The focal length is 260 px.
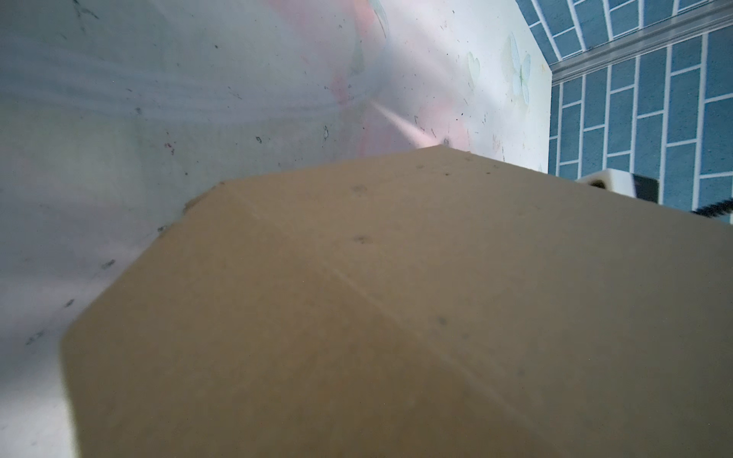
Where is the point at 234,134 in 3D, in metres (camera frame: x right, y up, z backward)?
(-0.064, 0.056, -0.133)

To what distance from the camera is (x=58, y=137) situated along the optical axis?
0.094 m

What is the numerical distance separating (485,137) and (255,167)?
0.323m

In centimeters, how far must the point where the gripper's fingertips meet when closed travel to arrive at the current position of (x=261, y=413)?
4.7

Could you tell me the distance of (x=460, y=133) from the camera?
0.298 metres

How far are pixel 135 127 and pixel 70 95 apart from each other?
0.019 metres

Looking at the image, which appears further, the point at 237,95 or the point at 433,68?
the point at 433,68

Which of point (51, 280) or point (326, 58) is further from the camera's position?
point (326, 58)

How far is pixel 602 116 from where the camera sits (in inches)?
22.24

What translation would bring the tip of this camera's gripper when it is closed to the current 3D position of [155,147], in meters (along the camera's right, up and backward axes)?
(-0.087, 0.093, -0.018)

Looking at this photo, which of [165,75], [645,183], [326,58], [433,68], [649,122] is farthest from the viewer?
[649,122]

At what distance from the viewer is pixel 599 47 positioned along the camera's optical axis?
0.542m

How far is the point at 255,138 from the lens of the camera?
5.55 inches

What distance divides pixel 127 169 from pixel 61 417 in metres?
0.092

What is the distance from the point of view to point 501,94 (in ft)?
1.232

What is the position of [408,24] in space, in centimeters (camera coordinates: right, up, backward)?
(4.6, 18.6, -22.6)

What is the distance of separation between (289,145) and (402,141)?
11.2 centimetres

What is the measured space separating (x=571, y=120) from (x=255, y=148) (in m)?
0.763

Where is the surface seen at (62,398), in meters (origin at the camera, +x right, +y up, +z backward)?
(-0.111, -0.052, -0.096)

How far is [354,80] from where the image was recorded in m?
0.187

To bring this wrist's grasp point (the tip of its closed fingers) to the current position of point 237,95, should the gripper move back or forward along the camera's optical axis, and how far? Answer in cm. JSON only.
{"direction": "forward", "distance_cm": 4.0}

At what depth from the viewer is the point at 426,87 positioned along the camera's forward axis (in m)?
0.249

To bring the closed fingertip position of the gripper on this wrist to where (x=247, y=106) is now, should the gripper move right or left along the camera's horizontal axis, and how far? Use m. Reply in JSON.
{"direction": "left", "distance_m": 0.058}

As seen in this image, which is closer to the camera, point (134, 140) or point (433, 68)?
point (134, 140)

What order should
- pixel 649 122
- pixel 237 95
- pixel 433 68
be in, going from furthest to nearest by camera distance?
1. pixel 649 122
2. pixel 433 68
3. pixel 237 95

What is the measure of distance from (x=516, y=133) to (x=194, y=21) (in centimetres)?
46.6

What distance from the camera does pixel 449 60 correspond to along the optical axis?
27.5cm
